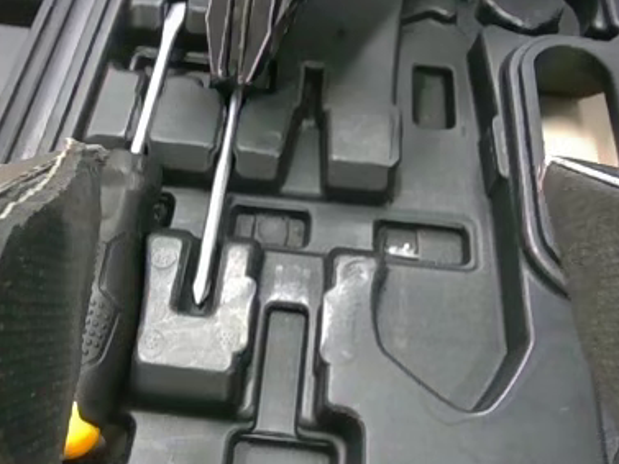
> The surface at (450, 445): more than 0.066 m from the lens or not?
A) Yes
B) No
A
